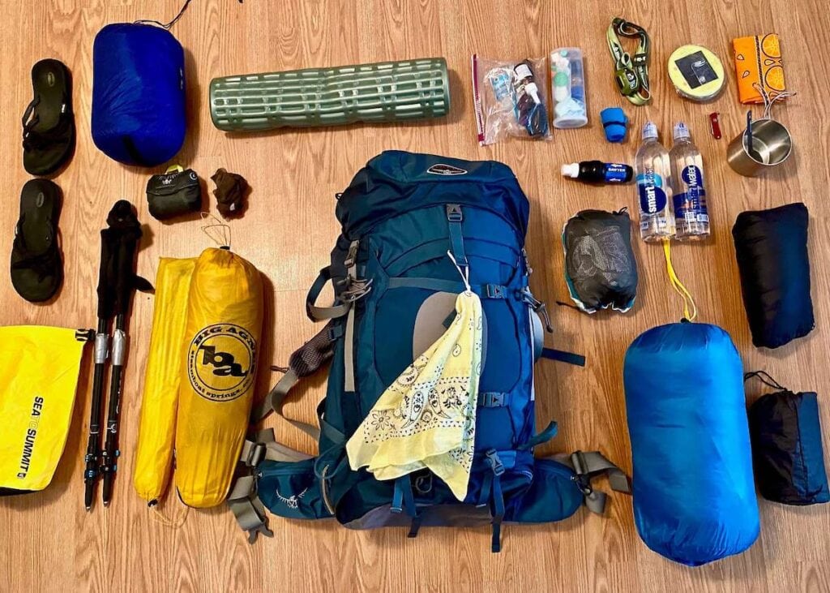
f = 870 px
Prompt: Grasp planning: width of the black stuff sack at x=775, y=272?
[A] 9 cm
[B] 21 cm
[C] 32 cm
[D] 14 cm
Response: [D] 14 cm

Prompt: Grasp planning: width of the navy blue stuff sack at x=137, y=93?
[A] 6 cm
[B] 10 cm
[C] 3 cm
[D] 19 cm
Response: [D] 19 cm

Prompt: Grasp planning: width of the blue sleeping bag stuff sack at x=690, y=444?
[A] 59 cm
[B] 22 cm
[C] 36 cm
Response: [B] 22 cm

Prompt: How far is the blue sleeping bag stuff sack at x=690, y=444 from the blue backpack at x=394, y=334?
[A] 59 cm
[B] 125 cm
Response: [A] 59 cm

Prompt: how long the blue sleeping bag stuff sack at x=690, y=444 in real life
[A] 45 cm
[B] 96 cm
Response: [A] 45 cm

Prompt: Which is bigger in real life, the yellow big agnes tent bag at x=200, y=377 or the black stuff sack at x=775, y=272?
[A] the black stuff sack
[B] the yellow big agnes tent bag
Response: [B] the yellow big agnes tent bag

